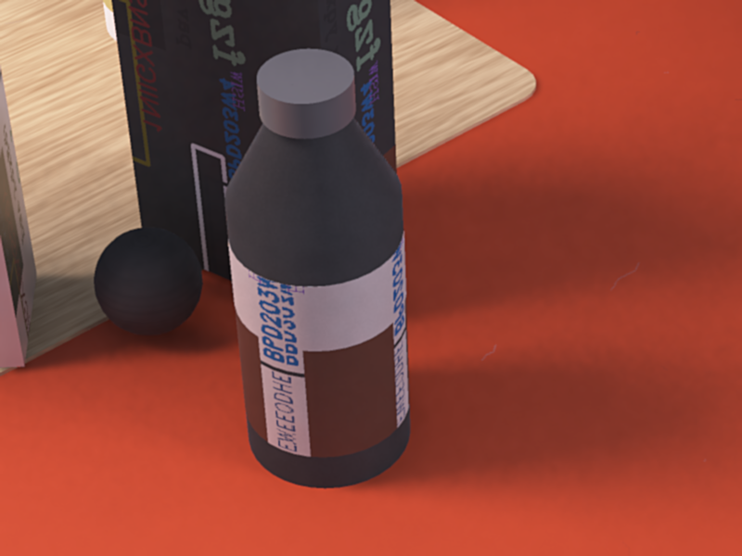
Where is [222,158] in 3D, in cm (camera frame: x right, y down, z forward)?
(-5.4, -4.3, 79.1)

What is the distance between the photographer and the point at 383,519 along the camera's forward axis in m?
0.73

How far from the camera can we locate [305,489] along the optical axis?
0.74 metres

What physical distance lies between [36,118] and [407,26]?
0.553 feet

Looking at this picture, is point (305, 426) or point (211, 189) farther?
point (211, 189)

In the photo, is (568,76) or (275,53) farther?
(568,76)

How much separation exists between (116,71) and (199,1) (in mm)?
199

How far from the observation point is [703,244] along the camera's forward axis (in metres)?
0.84

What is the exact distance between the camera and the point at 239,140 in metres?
0.78

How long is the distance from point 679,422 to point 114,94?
0.30 meters

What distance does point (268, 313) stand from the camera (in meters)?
0.70

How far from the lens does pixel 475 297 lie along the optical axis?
0.82 m

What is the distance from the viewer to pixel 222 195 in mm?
803

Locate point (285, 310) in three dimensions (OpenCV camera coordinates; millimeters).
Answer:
(-27, 11, 696)

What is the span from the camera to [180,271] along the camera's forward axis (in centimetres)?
78.6

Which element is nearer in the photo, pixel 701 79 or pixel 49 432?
pixel 49 432
